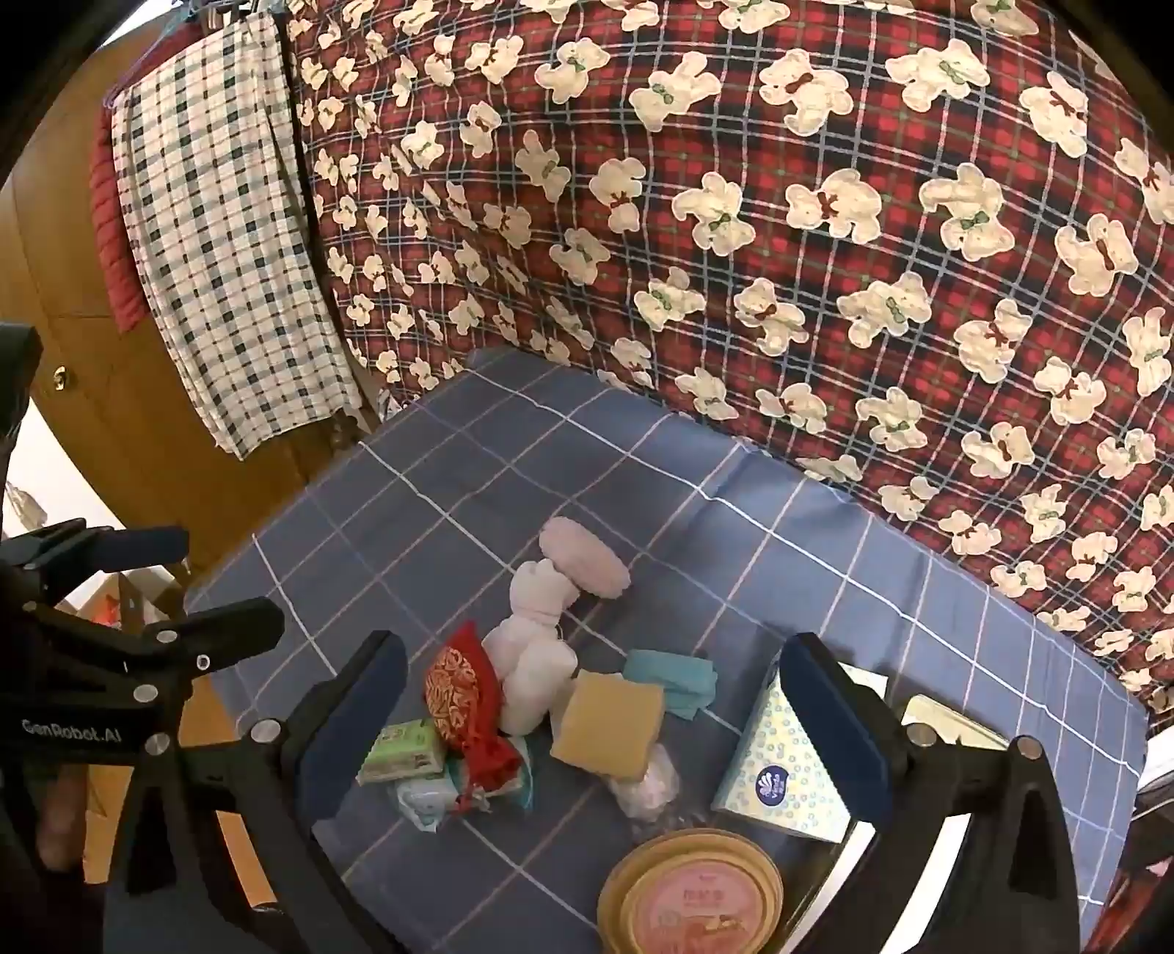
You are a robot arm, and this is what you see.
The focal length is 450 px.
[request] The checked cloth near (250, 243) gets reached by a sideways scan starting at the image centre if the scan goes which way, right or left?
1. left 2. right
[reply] 1. left
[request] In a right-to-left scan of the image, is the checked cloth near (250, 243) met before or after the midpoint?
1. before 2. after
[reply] 2. after
